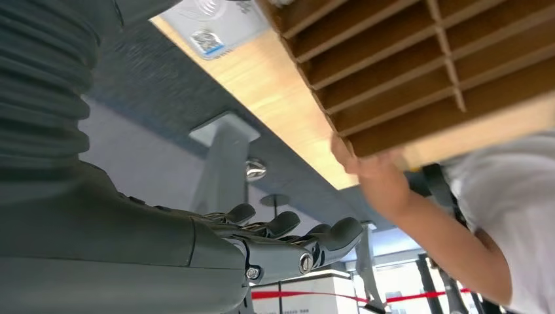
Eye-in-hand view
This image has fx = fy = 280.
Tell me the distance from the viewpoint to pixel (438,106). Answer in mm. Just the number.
228
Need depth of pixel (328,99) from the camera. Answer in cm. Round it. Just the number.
25
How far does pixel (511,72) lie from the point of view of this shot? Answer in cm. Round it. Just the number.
20
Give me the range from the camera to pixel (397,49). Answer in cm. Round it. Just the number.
20
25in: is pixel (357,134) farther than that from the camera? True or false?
false
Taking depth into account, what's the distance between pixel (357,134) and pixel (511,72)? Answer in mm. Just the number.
120
